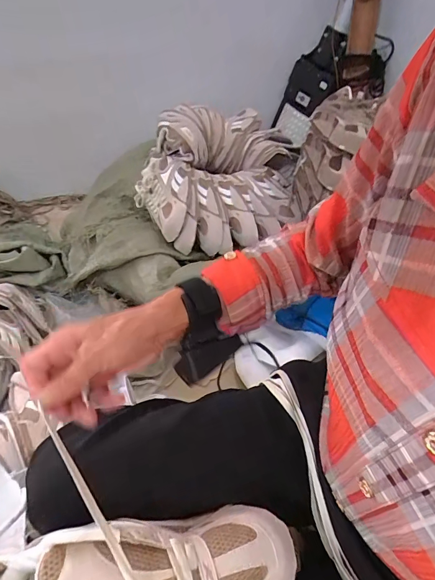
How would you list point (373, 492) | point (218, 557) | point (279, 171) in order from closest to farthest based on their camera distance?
1. point (373, 492)
2. point (218, 557)
3. point (279, 171)

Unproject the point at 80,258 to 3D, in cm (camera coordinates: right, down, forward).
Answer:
(-35.3, -8.2, 92.2)

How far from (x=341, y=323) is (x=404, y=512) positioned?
11.6cm

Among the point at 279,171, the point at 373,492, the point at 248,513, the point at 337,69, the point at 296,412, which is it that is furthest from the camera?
the point at 337,69

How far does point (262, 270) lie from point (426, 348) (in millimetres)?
190

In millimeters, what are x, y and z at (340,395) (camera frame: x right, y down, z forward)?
(87, 75, 252)

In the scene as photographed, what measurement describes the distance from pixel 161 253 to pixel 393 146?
25.62 inches

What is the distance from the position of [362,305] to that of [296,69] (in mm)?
1265

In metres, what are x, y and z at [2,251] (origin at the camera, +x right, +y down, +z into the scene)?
(-0.555, -0.099, 0.926)

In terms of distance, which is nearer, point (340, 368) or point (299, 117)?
point (340, 368)

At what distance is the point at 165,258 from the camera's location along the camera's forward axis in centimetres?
81.8

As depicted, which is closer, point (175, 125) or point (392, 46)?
point (175, 125)

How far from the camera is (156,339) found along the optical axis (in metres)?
0.31

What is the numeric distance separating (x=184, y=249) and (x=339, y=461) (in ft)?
2.08

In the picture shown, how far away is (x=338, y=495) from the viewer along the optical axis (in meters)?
0.30

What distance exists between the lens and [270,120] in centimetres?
155.0

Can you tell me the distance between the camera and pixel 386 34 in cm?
109.0

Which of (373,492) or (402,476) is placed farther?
(373,492)

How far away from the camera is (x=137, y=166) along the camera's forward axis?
1.08 m

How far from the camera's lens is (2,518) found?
1.286 feet

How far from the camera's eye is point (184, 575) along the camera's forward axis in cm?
27.6

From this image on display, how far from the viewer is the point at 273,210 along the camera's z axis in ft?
2.98

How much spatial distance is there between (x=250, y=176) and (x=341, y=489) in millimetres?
797
